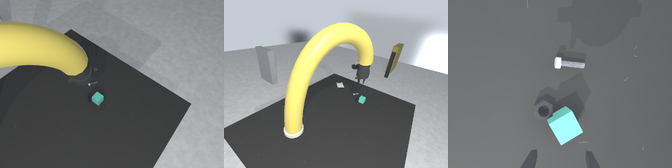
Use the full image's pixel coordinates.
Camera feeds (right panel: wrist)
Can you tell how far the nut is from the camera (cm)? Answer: 22.2
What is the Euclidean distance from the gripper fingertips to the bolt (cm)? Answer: 14.4
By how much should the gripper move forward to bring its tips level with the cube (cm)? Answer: 9.7
